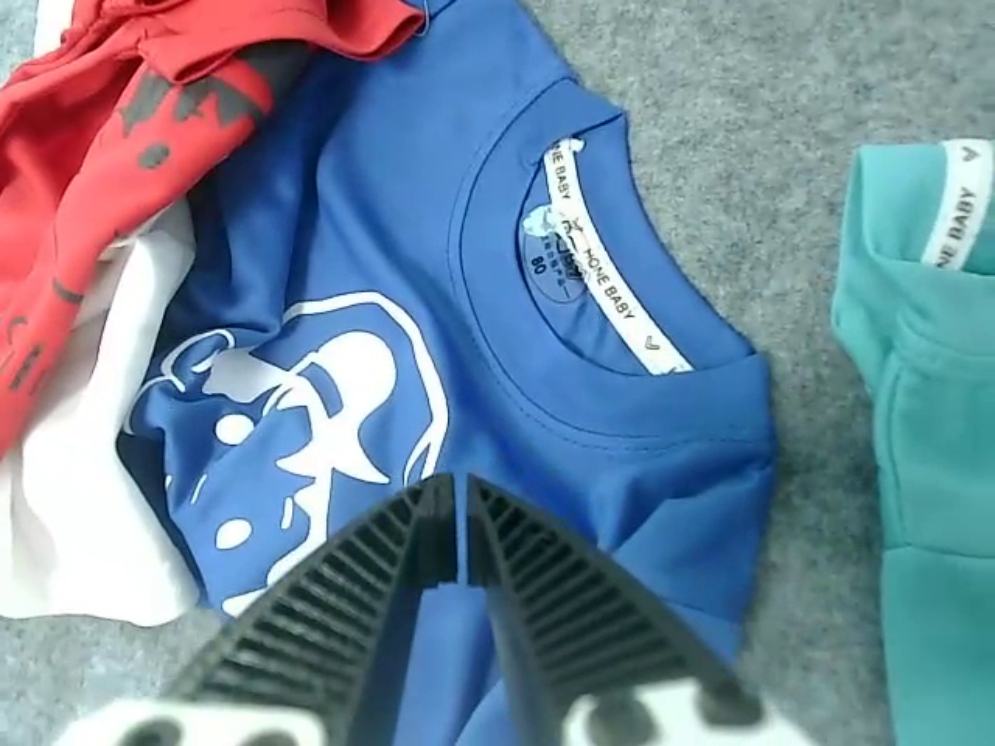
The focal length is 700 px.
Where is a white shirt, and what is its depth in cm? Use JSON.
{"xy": [94, 513], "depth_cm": 22.1}
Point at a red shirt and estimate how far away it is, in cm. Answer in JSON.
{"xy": [139, 123], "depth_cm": 22.7}
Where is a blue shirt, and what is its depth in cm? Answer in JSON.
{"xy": [465, 235], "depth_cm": 24.0}
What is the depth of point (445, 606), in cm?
19.4
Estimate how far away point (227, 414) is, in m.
0.232
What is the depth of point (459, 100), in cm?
25.1
